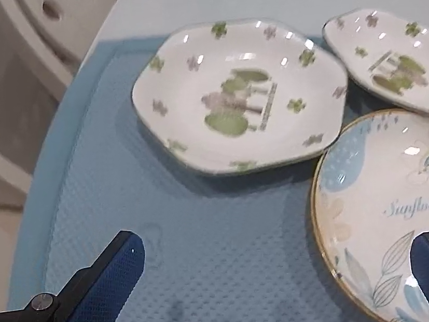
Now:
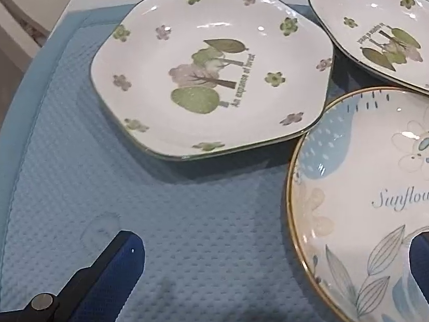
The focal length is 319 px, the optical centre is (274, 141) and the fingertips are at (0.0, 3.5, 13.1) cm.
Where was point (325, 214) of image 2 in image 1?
[345, 222]
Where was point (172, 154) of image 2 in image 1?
[210, 170]
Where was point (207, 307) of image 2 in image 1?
[241, 304]
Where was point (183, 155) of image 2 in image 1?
[220, 171]
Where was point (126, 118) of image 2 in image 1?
[168, 138]
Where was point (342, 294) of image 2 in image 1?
[360, 289]
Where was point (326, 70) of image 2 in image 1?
[341, 97]
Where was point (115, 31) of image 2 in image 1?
[151, 61]
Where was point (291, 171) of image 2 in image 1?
[314, 184]
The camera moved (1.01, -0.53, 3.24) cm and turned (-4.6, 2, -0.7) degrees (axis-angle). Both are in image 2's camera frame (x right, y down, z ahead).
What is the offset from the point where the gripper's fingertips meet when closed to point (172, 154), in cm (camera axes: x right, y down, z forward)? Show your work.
In image 1: (210, 170)
Lens distortion: too large to triangulate
Depth ≈ 17.9 cm
Right of the camera ≈ -6.0 cm
Down from the camera ≈ 0.8 cm
Offset = (right, down, depth) - fingertips = (-6.0, 0.8, 17.9) - (0.0, 3.5, 13.1) = (-6.0, -2.7, 4.8) cm
Would closing now pinch that exact spot? no
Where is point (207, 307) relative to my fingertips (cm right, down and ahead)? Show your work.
In image 1: (241, 304)
Lens distortion: noticeable, but triangulation still works here
Corrected for the turn = (241, 304) rotated by (4.6, -2, 0.7) degrees = (229, 273)
Parallax in y = 273 - 307 = -34 px
Pixels from centre = 273 - 141 = 132 px
Depth = (focal length · move down - pixels from centre · move ahead) / parallax = (319 · (-0.53) - 132 · 3.24) / (-34) = (-169.07 - 427.68) / (-34) = -596.75 / (-34) = 17.6 cm
Right of the camera ≈ -4.2 cm
Down from the camera ≈ 10.3 cm
Offset = (right, down, depth) - fingertips = (-4.2, 10.3, 17.6) - (0.0, 3.5, 13.1) = (-4.2, 6.8, 4.5) cm
Would closing now pinch that exact spot? no
